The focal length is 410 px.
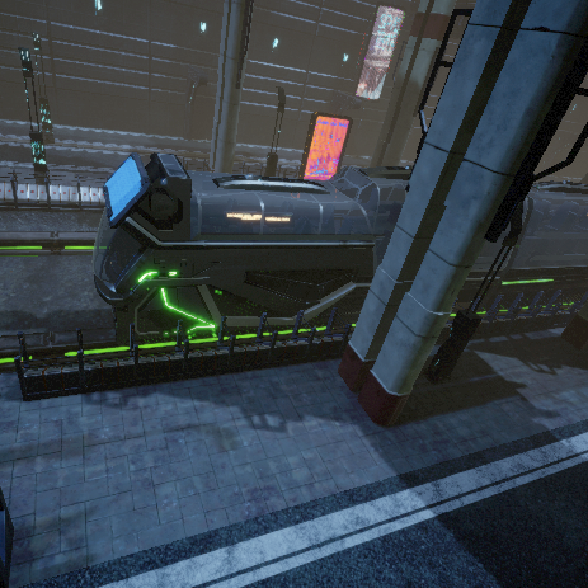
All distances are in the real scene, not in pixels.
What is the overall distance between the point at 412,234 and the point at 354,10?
30428mm

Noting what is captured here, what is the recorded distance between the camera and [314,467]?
9088 millimetres

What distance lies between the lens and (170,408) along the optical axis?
9588mm

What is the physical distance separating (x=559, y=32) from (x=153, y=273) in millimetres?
8851

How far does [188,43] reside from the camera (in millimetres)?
28644

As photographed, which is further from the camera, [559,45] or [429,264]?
[429,264]

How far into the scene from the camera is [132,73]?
27951 mm

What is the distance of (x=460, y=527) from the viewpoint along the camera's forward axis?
28.4ft

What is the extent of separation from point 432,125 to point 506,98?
1590 mm

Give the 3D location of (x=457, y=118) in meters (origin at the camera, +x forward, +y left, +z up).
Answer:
(7.91, -3.03, 3.24)

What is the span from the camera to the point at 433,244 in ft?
28.2

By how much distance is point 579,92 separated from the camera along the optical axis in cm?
640

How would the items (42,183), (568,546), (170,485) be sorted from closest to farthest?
(170,485), (568,546), (42,183)

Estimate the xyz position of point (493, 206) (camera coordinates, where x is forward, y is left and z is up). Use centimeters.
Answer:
(754, -354, 154)

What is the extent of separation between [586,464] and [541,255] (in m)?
8.74

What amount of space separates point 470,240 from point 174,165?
23.0ft

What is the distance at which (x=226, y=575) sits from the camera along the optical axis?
22.4ft

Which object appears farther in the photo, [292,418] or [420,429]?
[420,429]

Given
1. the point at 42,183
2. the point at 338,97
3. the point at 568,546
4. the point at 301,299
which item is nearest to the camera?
the point at 568,546

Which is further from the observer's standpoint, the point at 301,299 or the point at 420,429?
the point at 301,299

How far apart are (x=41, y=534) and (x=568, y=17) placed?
38.1 ft

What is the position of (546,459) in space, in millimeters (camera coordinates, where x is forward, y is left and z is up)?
(10965, -6666, -4408)

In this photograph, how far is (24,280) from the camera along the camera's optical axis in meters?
14.3
